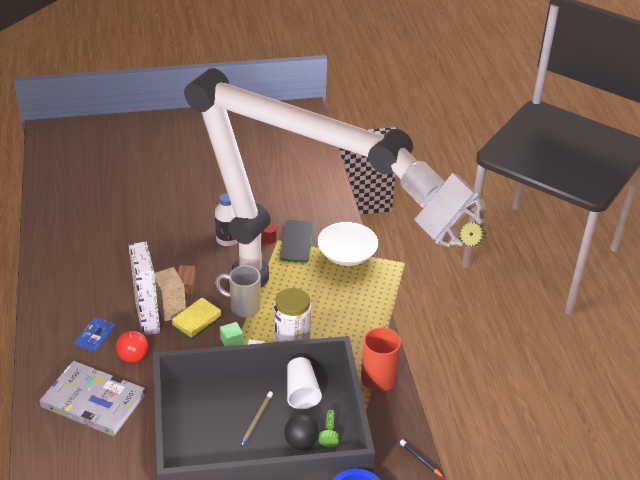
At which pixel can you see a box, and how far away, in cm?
(144, 288), 219.1 cm

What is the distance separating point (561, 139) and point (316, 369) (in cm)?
153.9

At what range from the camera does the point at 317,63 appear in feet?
9.552

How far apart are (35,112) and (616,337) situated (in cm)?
190.4

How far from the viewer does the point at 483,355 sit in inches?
130.50

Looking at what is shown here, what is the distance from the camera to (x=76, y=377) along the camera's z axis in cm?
216.0

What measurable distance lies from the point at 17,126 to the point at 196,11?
1.118 meters

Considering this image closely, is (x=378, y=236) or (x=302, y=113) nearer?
(x=302, y=113)

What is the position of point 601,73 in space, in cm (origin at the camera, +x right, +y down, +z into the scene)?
(88.9, -52.6, 336.1)

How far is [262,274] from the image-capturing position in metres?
2.382

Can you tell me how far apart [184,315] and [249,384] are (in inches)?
9.05

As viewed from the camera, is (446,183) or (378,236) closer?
(446,183)

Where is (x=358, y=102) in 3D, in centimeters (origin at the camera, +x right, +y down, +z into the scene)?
(15.7, -56.2, 435.0)

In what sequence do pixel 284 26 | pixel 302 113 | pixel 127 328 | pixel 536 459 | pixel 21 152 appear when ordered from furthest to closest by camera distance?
pixel 284 26 > pixel 21 152 > pixel 536 459 > pixel 127 328 > pixel 302 113

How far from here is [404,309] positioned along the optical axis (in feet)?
11.343

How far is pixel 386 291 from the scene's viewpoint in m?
2.402

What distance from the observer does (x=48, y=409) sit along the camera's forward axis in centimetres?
212.0

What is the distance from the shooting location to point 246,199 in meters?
2.259
